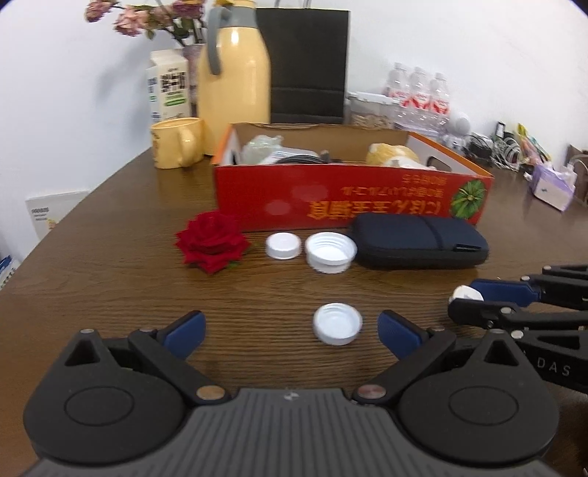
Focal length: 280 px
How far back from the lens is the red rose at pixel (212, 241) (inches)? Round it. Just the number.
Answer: 8
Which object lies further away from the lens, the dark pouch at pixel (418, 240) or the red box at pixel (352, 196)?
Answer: red box
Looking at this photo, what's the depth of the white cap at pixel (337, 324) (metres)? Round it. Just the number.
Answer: 0.17
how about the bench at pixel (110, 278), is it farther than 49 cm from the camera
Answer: no
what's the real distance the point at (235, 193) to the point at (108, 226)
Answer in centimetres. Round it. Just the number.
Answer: 17
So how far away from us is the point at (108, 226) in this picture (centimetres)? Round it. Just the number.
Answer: 28
